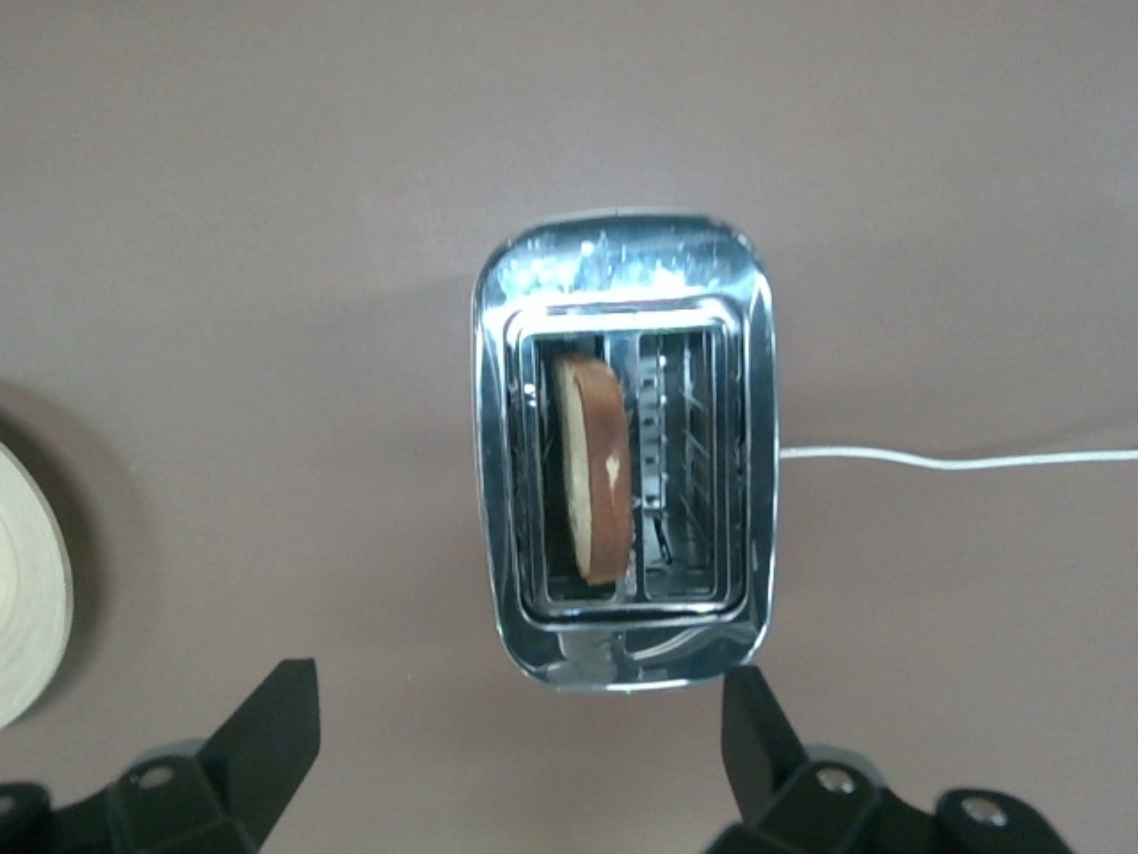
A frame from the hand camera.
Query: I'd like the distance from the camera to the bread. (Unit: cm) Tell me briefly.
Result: Roughly 30.1cm from the viewpoint.
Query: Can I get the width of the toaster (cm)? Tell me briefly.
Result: It measures about 15.3cm.
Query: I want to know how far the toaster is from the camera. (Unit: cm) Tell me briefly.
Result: It's 33.3cm away.
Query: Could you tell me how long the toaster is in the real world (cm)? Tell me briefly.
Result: Probably 24.7cm.
